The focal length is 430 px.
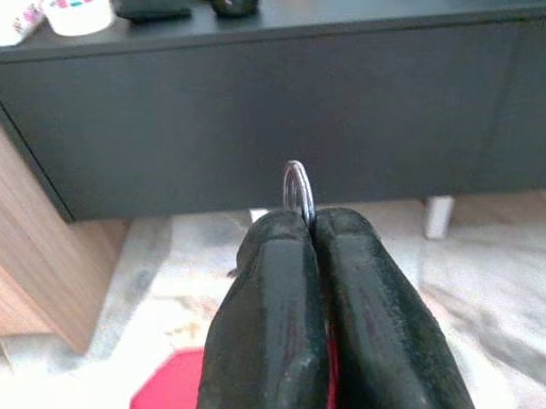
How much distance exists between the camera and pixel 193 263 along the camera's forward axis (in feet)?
3.298

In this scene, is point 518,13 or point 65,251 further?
point 65,251

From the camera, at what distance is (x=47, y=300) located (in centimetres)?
76.6

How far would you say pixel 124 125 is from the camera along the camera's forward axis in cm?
67.5

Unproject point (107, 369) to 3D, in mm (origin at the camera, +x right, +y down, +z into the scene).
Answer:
(-322, 323, 841)

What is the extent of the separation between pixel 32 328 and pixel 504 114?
2.935 feet

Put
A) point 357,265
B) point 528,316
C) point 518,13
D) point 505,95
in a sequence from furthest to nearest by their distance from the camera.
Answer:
point 528,316
point 505,95
point 518,13
point 357,265

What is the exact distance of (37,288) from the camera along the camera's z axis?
2.440 feet

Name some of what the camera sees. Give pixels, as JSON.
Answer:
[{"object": "key ring", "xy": [299, 189]}]

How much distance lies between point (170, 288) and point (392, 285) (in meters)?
0.950

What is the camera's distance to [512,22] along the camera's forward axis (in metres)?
0.545

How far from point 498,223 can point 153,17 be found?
845mm

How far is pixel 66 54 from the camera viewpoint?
1.952 ft

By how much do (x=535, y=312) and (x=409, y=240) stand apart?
0.291 m

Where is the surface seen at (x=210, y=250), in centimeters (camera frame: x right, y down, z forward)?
(-14.8, 11.0, 102.8)

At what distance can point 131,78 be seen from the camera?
0.618 m

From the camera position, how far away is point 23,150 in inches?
27.98

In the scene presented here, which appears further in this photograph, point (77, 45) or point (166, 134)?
point (166, 134)
